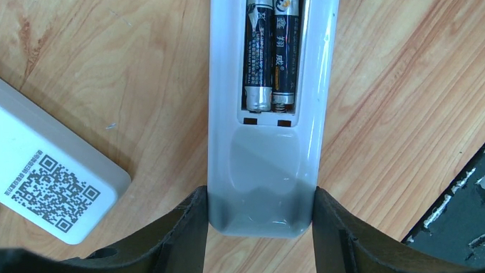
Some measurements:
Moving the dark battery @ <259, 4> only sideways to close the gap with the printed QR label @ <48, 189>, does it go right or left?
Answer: left
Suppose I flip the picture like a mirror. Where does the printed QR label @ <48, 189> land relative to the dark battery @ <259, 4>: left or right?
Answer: right
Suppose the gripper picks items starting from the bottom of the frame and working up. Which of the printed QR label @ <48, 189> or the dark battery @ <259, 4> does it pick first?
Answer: the printed QR label
